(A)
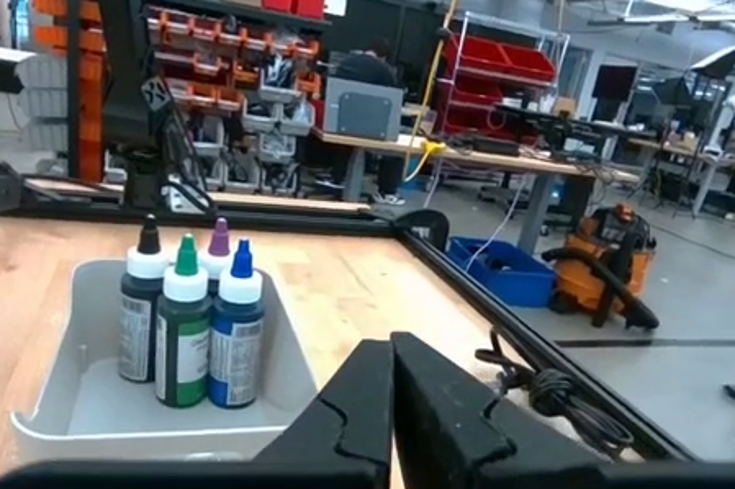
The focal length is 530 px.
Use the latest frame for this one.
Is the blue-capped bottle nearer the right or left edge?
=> left
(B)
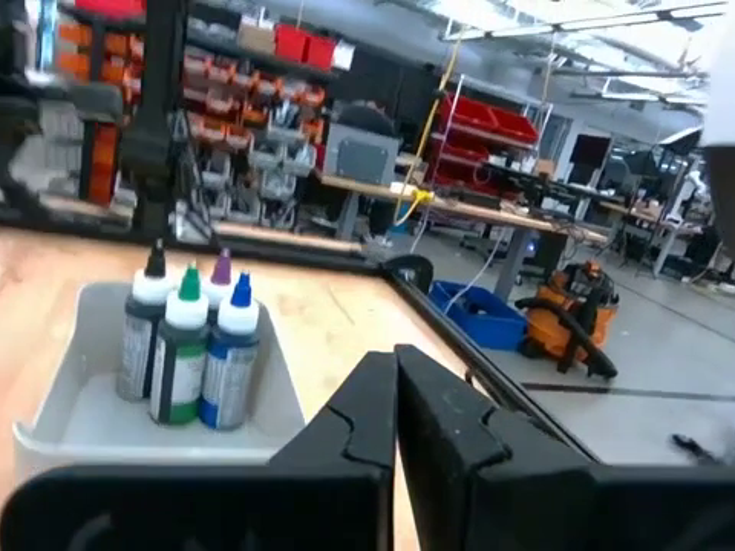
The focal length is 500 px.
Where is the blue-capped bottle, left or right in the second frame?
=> left
